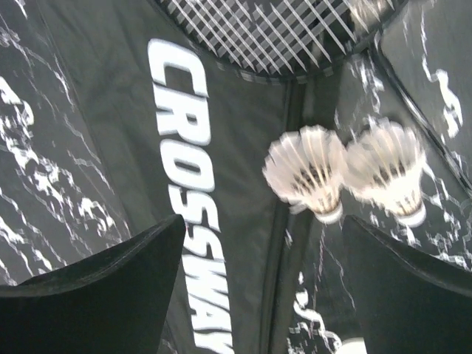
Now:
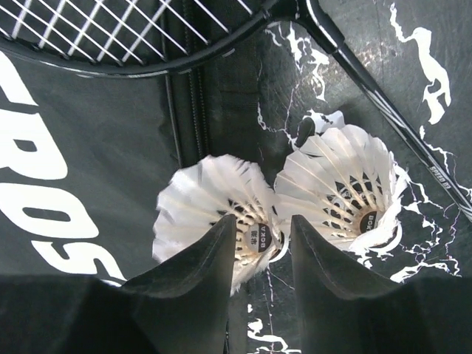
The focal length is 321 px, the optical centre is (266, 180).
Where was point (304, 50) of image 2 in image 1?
[368, 77]
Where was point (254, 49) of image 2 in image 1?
[339, 74]
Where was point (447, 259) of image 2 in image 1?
[465, 252]
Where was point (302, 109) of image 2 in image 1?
[363, 113]
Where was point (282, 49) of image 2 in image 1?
[355, 75]
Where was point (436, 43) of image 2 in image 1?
[450, 79]
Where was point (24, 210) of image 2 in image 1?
[174, 163]
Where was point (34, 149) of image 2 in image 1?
[195, 121]
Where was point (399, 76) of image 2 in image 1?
[427, 98]
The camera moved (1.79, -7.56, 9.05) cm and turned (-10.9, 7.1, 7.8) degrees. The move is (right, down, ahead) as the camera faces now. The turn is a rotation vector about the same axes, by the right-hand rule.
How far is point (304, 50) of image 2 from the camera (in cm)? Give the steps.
Match in image 1: (368, 77)
Lens distortion: small
Corrected for the turn = (368, 77) rotated by (10.9, -7.1, -7.8) degrees = (313, -3)
Shift in y = -3 - 50 = -53 px
Pixels from centre = -3 - 180 = -183 px
Depth = (focal length * move down - pixels from centre * move ahead) / shift = (321 * (-7.56) - (-183) * 9.05) / (-53) = (-2426.76 - (-1656.15)) / (-53) = -770.61 / (-53) = 14.5 cm
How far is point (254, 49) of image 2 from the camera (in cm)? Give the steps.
Match in image 1: (339, 74)
Lens distortion: small
Corrected for the turn = (339, 74) rotated by (10.9, -7.1, -7.8) degrees = (282, -3)
Shift in y = -3 - 49 = -52 px
Pixels from centre = -3 - 180 = -183 px
Depth = (focal length * move down - pixels from centre * move ahead) / shift = (321 * (-7.56) - (-183) * 9.05) / (-52) = (-2426.76 - (-1656.15)) / (-52) = -770.61 / (-52) = 14.8 cm
